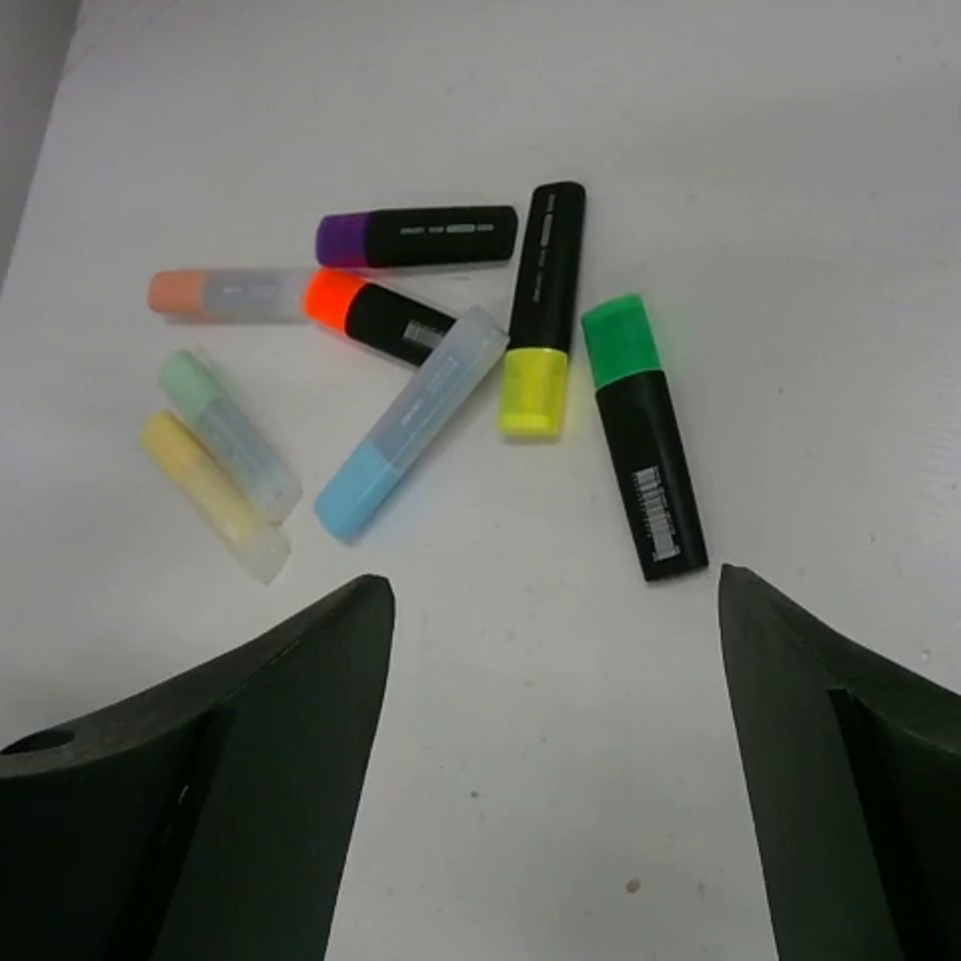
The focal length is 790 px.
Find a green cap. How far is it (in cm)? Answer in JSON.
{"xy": [621, 351], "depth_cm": 28.7}
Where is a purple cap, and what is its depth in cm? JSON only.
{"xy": [341, 235], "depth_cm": 36.6}
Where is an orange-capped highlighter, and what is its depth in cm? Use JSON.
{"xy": [371, 315], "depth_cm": 34.9}
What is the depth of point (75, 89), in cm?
53.7
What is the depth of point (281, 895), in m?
0.095
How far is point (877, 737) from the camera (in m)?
0.073
